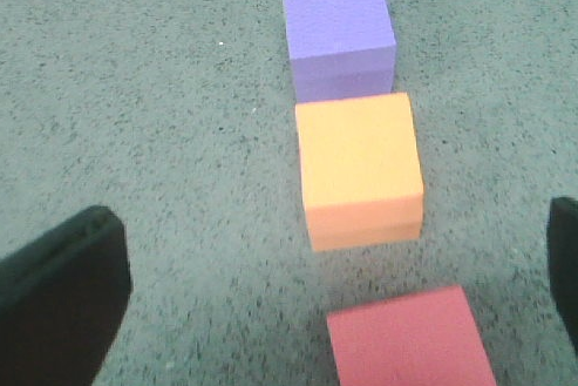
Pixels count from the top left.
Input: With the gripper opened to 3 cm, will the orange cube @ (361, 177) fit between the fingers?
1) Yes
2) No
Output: 2
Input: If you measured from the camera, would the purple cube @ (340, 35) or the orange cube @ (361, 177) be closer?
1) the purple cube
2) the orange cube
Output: 2
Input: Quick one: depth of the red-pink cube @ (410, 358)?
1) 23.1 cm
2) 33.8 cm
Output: 1
